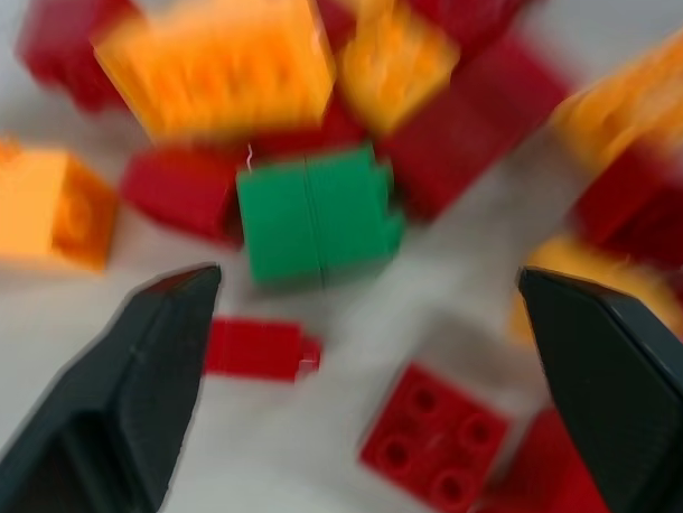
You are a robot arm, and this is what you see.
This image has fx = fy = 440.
The 3D distance between the small flat red brick near (261, 347) and the green block near (316, 213) comes to 0.039 m.
The z-distance from the camera to the small flat red brick near (261, 347) is 0.118 m.
The distance between the lens and the green block near (316, 213) is 0.120 m.
The 3D distance between the spot at pixel (49, 17) and the spot at pixel (321, 339) comes to 0.136 m.
